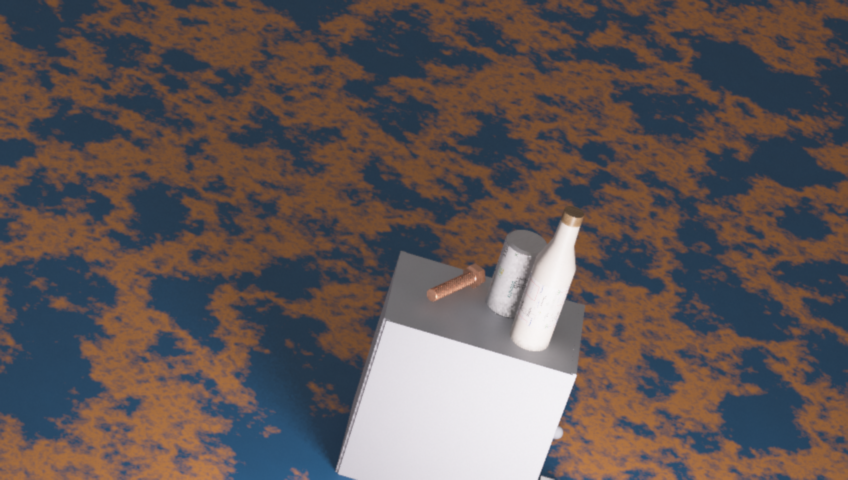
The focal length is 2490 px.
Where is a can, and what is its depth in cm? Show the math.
Position in the image: (513, 272)
Edges: (495, 313), (530, 231)
Size in the image = sqrt((530 - 495)^2 + (313 - 231)^2) = 89 px
True size: about 13.4 cm
Depth = focal length * true size / size in the image = 2490 * 13.4 / 89 = 374.9 cm
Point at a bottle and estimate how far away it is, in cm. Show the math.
Position in the image: (547, 285)
Edges: (531, 271), (569, 285)
Size in the image = sqrt((569 - 531)^2 + (285 - 271)^2) = 40 px
True size: about 5.9 cm
Depth = focal length * true size / size in the image = 2490 * 5.9 / 40 = 367.3 cm
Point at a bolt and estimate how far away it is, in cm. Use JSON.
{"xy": [458, 283], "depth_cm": 372.2}
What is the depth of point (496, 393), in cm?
367.6
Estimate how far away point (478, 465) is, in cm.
374.9
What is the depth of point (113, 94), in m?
4.517
